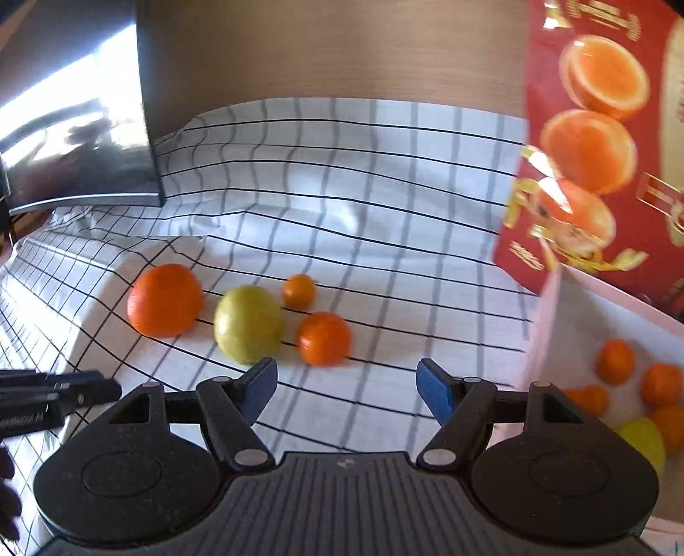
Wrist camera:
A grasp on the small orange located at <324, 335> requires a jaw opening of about 1.7 inches.
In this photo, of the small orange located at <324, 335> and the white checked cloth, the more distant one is the white checked cloth.
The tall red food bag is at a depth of 8.0 inches.
